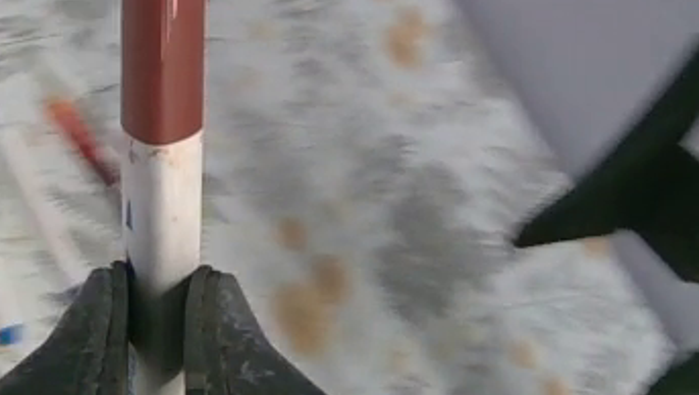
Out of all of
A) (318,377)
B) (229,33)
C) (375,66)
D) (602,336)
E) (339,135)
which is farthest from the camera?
(602,336)

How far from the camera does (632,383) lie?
29.97 inches

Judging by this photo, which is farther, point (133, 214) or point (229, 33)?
point (229, 33)

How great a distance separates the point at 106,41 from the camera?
49.3cm

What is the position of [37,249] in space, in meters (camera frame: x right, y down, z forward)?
(-0.151, 0.026, 0.408)

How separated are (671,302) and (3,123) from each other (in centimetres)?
62.5

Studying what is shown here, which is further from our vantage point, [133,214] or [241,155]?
[241,155]

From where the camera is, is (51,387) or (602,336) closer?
(51,387)

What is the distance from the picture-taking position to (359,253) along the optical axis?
0.58 metres

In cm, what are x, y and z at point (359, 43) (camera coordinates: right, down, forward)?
(0.5, -11.7, 67.7)

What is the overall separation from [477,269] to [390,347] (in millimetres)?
128

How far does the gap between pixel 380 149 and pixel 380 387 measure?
0.585 ft

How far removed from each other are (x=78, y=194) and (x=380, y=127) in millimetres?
272

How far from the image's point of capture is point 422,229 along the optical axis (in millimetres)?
639

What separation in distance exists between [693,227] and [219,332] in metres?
0.36

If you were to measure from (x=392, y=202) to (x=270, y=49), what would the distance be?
0.14m

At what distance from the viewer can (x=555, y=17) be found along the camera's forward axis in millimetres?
791

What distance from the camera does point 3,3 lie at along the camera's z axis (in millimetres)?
449

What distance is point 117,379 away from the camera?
9.0 cm

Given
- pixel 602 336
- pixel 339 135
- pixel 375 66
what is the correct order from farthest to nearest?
pixel 602 336
pixel 375 66
pixel 339 135

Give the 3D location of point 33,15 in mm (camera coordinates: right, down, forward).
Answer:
(-174, -101, 461)

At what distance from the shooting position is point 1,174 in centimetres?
40.8

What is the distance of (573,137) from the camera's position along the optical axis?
2.703 feet
